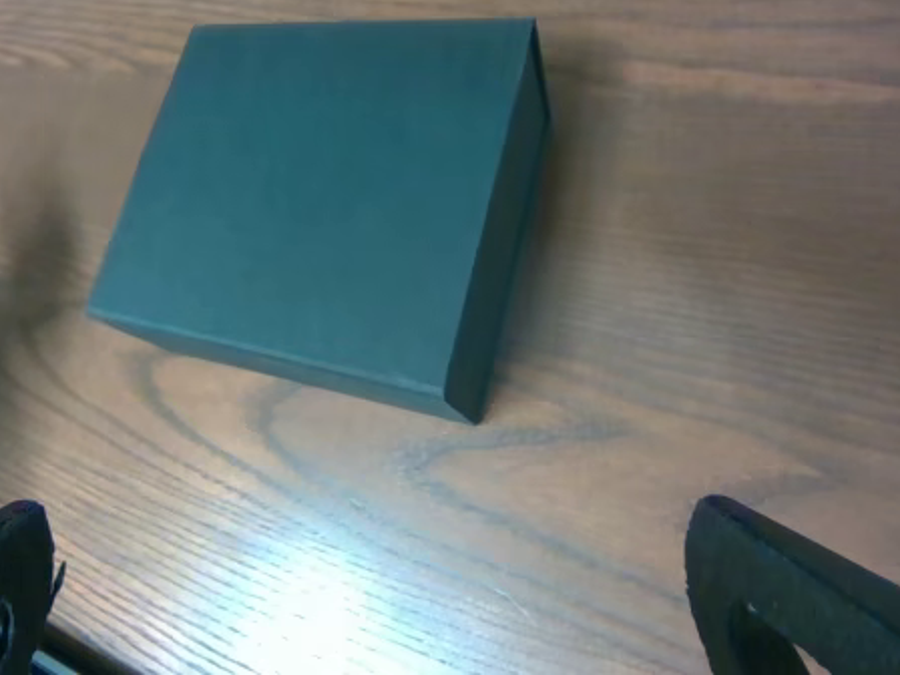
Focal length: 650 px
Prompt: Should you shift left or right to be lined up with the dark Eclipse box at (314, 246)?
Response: left

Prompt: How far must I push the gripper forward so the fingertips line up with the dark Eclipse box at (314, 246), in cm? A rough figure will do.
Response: 22cm

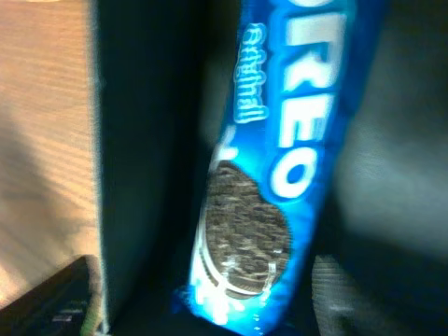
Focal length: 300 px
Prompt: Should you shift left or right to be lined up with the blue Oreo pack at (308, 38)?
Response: right

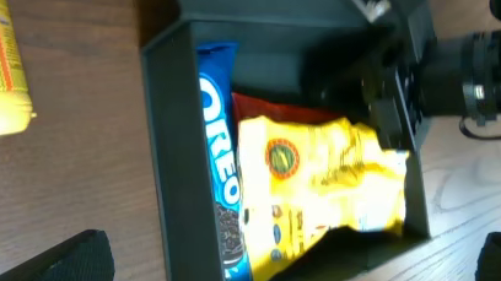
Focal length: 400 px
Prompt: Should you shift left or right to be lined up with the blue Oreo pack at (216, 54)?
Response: left

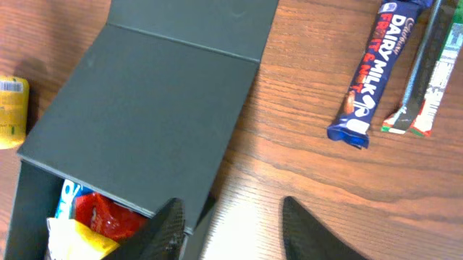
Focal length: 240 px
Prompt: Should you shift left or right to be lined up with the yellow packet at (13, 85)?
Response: left

